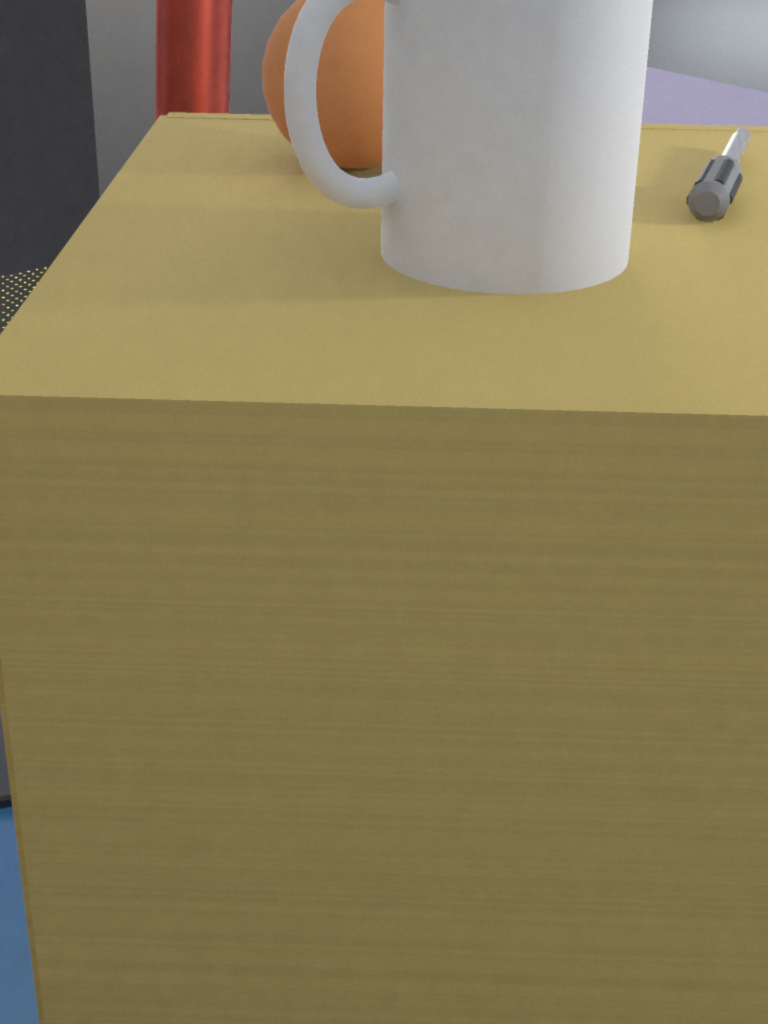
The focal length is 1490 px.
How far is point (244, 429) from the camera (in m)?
0.401
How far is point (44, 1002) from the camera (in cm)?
50.1
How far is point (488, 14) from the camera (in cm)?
44.2
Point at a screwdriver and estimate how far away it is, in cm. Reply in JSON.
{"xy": [719, 180], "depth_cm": 54.9}
